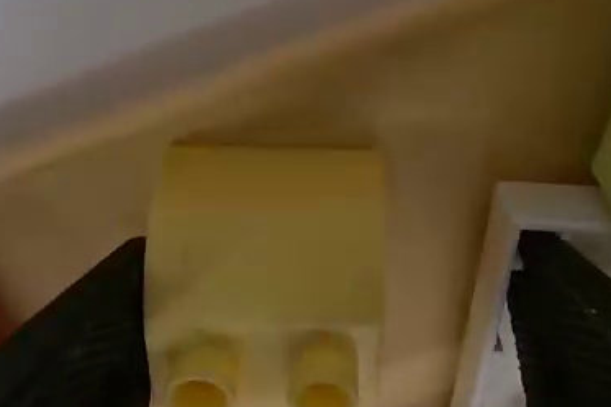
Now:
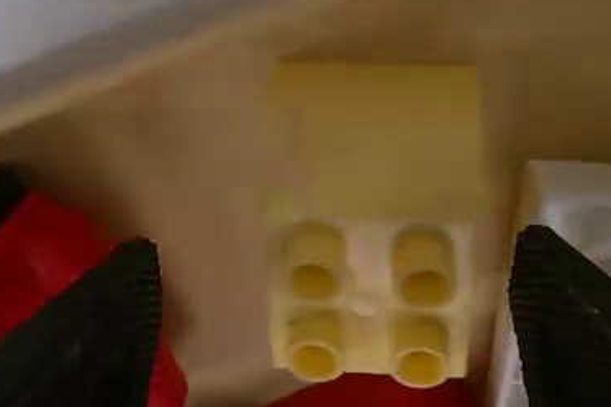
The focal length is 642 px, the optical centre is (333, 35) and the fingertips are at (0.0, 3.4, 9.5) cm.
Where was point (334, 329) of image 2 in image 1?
out of view
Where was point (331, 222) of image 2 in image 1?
[222, 330]
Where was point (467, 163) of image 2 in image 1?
[370, 259]
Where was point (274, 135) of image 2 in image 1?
[162, 232]
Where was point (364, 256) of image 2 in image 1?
[258, 371]
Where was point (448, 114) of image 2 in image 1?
[348, 205]
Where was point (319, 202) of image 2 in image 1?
[209, 308]
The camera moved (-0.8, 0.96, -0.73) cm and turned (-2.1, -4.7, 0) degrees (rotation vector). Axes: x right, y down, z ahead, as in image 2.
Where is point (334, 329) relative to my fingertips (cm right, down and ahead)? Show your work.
In image 1: out of view, so can't triangulate
Depth by eye ≈ 10.3 cm
Right of the camera = (x - centre x) · depth / focal length = (334 - 333) · 10.3 / 642 = 0.0 cm
Down from the camera = (y - centre y) · depth / focal length = (329 - 35) · 10.3 / 642 = 4.7 cm
Offset = (right, down, depth) - fingertips = (0.0, 4.7, 10.3) - (0.0, 3.4, 9.5) = (0.0, 1.3, 0.8) cm
Between the fingers? maybe
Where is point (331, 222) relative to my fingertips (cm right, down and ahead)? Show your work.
In image 1: (222, 330)
Lens distortion: small
Corrected for the turn = (222, 330) rotated by (2.1, 4.7, 0) degrees = (277, 299)
Disparity in y = 299 - 222 = 77 px
Pixels from centre = 299 - 35 = 264 px
Depth = (focal length · move down - pixels from centre · move ahead) / disparity = (642 · 0.96 - 264 · (-0.73)) / 77 = (616.32 - (-192.72)) / 77 = 809.04 / 77 = 10.5 cm
Right of the camera = (x - centre x) · depth / focal length = (331 - 333) · 10.5 / 642 = 0.0 cm
Down from the camera = (y - centre y) · depth / focal length = (222 - 35) · 10.5 / 642 = 3.1 cm
Offset = (right, down, depth) - fingertips = (0.0, 3.1, 10.5) - (0.0, 3.4, 9.5) = (0.0, -0.3, 1.0) cm
Between the fingers? maybe
